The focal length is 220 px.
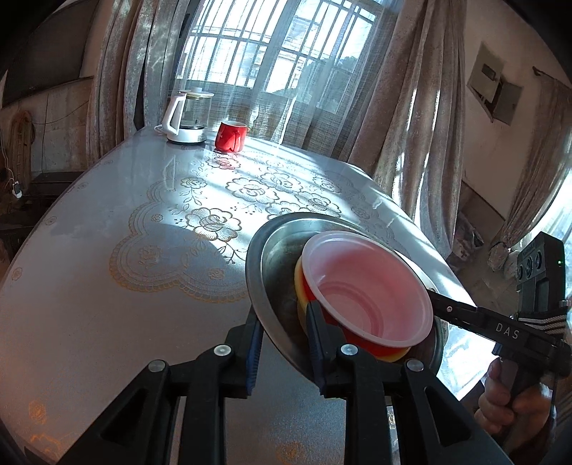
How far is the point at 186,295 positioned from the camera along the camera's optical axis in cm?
22.9

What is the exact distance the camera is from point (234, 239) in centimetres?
32.4

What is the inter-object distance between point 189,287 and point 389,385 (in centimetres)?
23.1

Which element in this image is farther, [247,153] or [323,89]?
[323,89]

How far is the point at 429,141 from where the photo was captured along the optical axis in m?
0.848

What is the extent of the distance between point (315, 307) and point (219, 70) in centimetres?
123.9

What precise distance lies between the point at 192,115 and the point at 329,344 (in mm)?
717

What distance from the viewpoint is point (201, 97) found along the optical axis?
0.506 meters

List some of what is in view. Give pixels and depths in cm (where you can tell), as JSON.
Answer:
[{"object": "red bowl", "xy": [361, 340]}, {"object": "translucent pink plastic bowl", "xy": [365, 286], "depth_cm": 18.7}]

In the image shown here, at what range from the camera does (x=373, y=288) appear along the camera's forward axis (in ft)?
0.610

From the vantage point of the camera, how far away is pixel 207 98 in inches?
20.68

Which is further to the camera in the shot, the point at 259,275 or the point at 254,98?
the point at 254,98

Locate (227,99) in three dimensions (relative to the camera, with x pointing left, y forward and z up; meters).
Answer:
(0.281, 0.884, 0.748)

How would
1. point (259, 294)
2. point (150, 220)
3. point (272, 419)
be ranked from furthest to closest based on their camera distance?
point (150, 220) → point (272, 419) → point (259, 294)

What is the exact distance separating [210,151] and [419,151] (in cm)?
99.8

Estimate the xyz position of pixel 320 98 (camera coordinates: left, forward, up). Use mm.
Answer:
(-194, 972, 818)

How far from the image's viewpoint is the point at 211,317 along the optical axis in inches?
8.69

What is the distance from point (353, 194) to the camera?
654 mm
